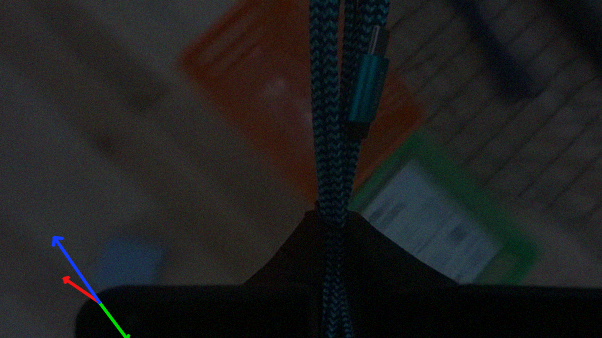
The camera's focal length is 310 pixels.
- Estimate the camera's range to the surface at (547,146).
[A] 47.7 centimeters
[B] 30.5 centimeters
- [B]
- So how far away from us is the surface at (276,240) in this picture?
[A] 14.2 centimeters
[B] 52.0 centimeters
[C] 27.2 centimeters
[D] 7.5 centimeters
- [C]
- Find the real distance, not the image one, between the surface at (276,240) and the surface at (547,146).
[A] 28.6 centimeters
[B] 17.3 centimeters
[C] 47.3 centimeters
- [A]
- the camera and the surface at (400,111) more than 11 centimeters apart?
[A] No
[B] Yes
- [B]
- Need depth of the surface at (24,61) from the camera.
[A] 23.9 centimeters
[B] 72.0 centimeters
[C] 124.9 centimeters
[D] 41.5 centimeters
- [A]
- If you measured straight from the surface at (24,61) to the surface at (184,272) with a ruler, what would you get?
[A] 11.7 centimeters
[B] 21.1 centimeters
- [B]
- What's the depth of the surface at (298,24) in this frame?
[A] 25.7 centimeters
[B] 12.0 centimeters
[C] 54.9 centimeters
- [A]
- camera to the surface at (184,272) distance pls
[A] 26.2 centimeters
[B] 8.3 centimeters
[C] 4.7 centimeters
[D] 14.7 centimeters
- [A]
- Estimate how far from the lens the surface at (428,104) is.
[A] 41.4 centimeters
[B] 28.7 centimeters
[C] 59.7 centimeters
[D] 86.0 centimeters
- [B]
